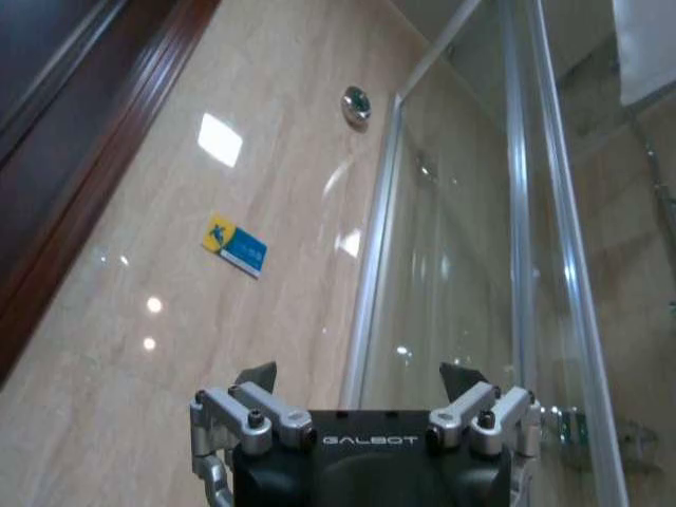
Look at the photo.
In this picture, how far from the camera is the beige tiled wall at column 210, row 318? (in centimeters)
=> 62.8
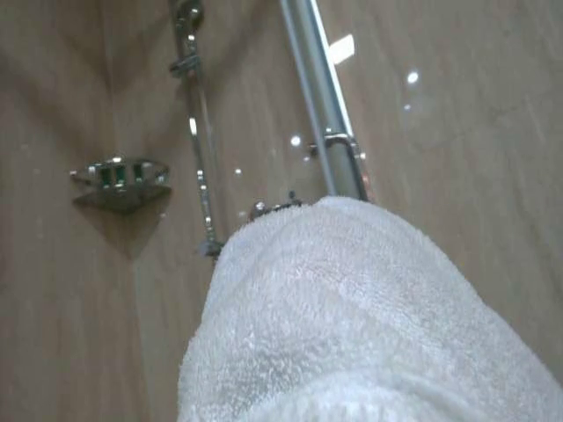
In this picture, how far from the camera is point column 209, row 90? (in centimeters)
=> 106.0
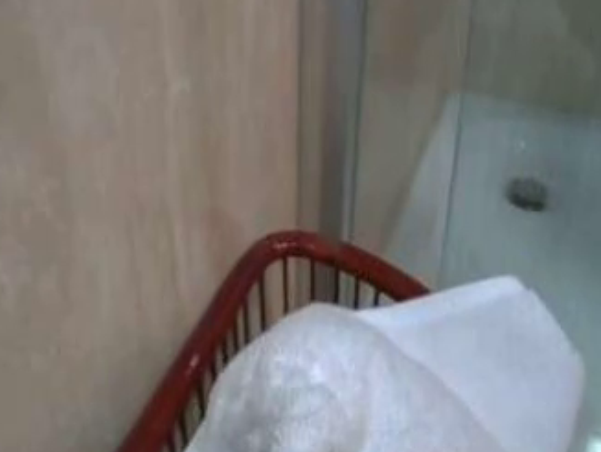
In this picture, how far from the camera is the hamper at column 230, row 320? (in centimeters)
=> 37.3
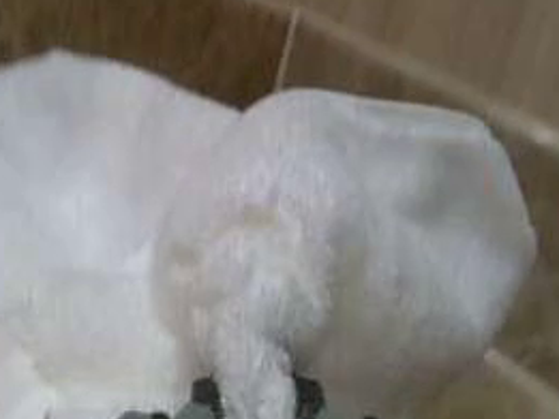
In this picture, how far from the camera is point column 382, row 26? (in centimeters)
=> 51.2
